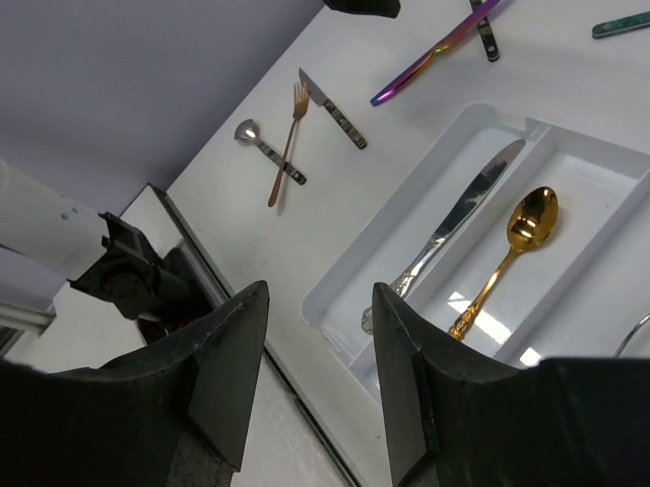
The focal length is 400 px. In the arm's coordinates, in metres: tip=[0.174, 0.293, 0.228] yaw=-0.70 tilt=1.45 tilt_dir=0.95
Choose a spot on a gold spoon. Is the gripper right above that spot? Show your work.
Gold spoon: at (533, 218)
Spot straight below the gripper: (473, 391)
Error right in the image ≈ 0.073 m
Error up in the image ≈ 0.118 m
Image right, in the arm's axes = (cos(yaw), sin(yaw)) = (cos(-0.70), sin(-0.70)) = (0.765, -0.644)
Image up, in the arm's axes = (-sin(yaw), cos(yaw)) = (0.644, 0.765)
Move = error right × image right + error up × image up = 0.073 × (0.765, -0.644) + 0.118 × (0.644, 0.765) = (0.132, 0.043) m
Target = tip + move = (0.174, 0.293) + (0.132, 0.043) = (0.306, 0.336) m
Length of the move = √(0.132² + 0.043²) = 0.139 m
Lined up (within 0.02 m)? 0.139 ≥ 0.02, so no
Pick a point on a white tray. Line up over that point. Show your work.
White tray: at (599, 178)
Spot straight below the gripper: (473, 391)
Error right in the image ≈ 0.129 m
Error up in the image ≈ 0.150 m
Image right, in the arm's axes = (cos(yaw), sin(yaw)) = (cos(-0.70), sin(-0.70)) = (0.765, -0.644)
Image up, in the arm's axes = (-sin(yaw), cos(yaw)) = (0.644, 0.765)
Move = error right × image right + error up × image up = 0.129 × (0.765, -0.644) + 0.150 × (0.644, 0.765) = (0.195, 0.032) m
Target = tip + move = (0.174, 0.293) + (0.195, 0.032) = (0.369, 0.325) m
Length of the move = √(0.195² + 0.032²) = 0.198 m
Lined up already (within 0.02 m)? 0.198 ≥ 0.02, so no
